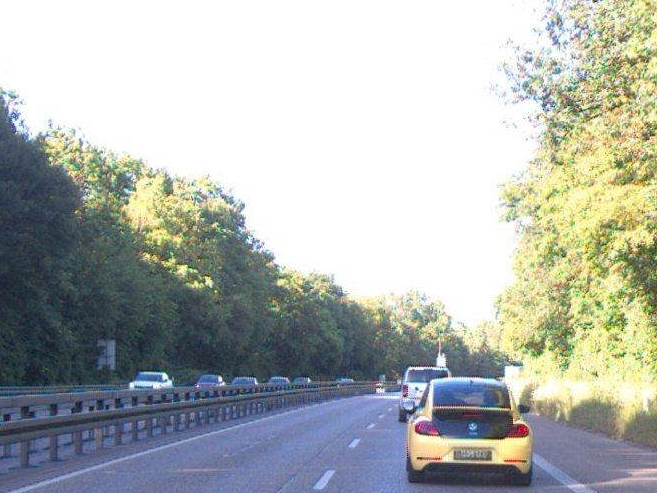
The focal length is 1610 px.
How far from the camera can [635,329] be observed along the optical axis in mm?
56860

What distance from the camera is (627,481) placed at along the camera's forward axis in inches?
930

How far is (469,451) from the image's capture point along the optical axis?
21.4 m

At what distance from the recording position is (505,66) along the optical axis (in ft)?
108

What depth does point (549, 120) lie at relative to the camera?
103ft

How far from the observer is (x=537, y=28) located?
33.2 meters

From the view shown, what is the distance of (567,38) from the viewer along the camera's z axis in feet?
109

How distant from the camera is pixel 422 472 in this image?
21.9m
